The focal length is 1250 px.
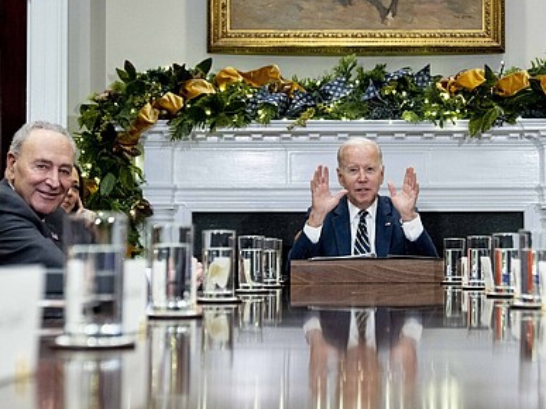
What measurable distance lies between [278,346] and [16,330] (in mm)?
559

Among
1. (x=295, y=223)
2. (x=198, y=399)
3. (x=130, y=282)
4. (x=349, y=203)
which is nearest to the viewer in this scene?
(x=198, y=399)

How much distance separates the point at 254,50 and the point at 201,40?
31 cm

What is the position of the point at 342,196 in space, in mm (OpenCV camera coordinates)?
(310, -35, 5578)

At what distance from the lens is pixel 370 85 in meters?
6.56

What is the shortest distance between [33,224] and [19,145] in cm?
87

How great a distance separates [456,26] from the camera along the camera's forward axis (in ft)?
21.9

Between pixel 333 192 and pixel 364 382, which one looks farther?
pixel 333 192

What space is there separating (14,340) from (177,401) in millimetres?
201

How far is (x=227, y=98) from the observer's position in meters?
6.48

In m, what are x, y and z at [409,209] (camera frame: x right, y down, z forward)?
(0.62, 0.02, 5.60)

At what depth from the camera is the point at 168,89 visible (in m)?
6.56

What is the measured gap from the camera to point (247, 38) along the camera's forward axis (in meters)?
6.73

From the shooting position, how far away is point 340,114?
647cm

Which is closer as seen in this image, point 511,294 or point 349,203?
point 511,294

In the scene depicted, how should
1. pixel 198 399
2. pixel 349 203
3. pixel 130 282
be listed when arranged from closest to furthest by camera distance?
pixel 198 399 → pixel 130 282 → pixel 349 203

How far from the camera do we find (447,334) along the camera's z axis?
191 centimetres

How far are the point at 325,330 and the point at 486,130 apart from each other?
4.60 meters

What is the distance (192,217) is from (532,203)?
5.93 ft

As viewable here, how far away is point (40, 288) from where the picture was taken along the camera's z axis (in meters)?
1.23

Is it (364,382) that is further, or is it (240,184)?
(240,184)

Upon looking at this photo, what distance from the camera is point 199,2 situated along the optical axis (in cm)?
684

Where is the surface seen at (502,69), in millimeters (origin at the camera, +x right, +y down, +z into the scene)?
(1220, -716, 6540)
